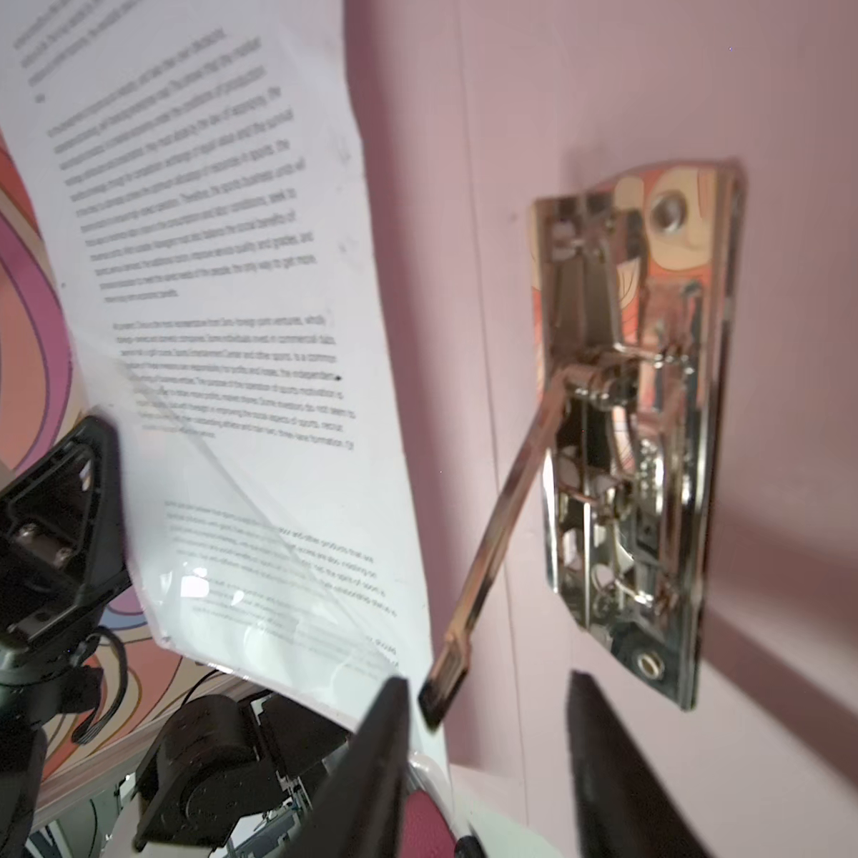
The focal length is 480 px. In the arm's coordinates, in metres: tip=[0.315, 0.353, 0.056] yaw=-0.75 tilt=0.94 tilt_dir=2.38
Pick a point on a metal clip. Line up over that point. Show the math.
Metal clip: at (619, 445)
Where the gripper would land: (595, 616)
Error right in the picture: about 0.001 m
Error up in the picture: about 0.045 m
Picture right, in the arm's axes = (cos(yaw), sin(yaw)) = (cos(-0.75), sin(-0.75)) = (0.732, -0.682)
Picture up, in the arm's axes = (-sin(yaw), cos(yaw)) = (0.682, 0.732)
Move = error right * picture right + error up * picture up = 0.001 * (0.732, -0.682) + 0.045 * (0.682, 0.732) = (0.031, 0.032) m
New position = tip + move = (0.315, 0.353) + (0.031, 0.032) = (0.346, 0.385) m
Length of the move = sqrt(0.031^2 + 0.032^2) = 0.045 m
Already lined up (within 0.02 m)? 0.045 >= 0.02, so no
